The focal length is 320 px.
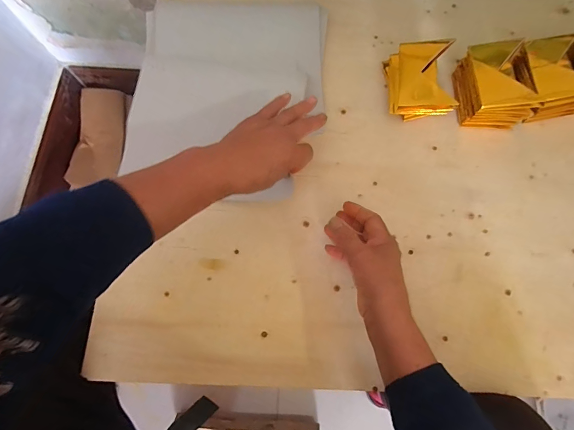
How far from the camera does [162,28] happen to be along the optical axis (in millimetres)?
503

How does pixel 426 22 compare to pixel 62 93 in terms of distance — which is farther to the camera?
pixel 62 93

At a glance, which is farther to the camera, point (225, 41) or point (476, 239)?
point (225, 41)

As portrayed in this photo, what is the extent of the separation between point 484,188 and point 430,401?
0.286 meters

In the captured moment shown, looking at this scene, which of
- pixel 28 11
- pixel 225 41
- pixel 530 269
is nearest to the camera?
pixel 530 269

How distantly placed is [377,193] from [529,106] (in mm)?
227

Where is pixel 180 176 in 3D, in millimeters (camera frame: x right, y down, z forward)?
(-94, -34, 295)

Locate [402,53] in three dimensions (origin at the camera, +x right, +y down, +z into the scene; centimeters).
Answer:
(16.5, -22.8, 45.0)

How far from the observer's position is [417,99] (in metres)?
0.439

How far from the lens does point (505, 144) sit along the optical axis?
1.470ft

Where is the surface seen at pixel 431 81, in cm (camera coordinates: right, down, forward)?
(20.0, -18.3, 43.5)

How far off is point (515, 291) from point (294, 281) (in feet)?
0.909

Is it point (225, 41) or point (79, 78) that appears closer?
point (225, 41)

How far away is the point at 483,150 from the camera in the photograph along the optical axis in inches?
17.58

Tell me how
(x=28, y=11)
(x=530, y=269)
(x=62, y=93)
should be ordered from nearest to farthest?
(x=530, y=269), (x=28, y=11), (x=62, y=93)

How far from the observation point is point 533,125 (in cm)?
45.6

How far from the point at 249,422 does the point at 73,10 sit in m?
0.977

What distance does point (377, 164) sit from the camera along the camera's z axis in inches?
17.64

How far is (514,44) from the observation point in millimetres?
431

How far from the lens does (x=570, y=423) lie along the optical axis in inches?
22.19

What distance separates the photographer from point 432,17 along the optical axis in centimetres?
51.4

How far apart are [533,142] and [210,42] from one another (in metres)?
0.497

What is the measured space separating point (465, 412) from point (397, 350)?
0.075 meters
